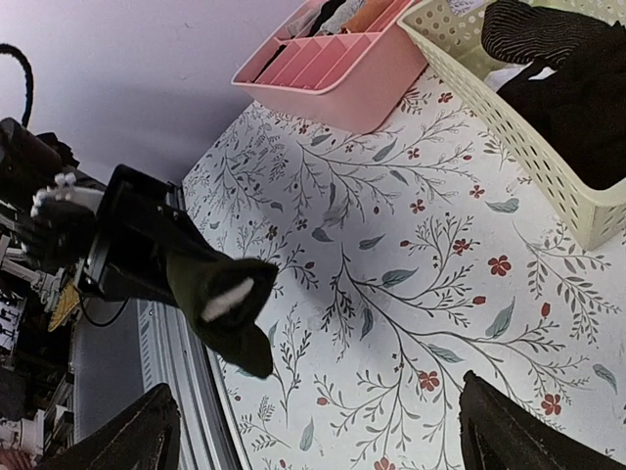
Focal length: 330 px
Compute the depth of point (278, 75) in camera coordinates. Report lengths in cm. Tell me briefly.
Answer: From the viewpoint of this photo, point (278, 75) is 44.1 cm away.
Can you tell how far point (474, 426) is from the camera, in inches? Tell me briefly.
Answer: From where the picture was taken, point (474, 426) is about 3.2 in away.
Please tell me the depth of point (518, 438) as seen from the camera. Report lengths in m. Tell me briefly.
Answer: The estimated depth of point (518, 438) from the camera is 0.059 m.
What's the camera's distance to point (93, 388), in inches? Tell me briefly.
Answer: Along the camera's viewing axis, point (93, 388) is 21.1 in out.
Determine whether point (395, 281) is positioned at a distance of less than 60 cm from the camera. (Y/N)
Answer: Y
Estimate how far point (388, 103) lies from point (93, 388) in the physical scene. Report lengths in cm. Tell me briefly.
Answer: The distance from point (93, 388) to point (388, 103) is 74.1 cm.
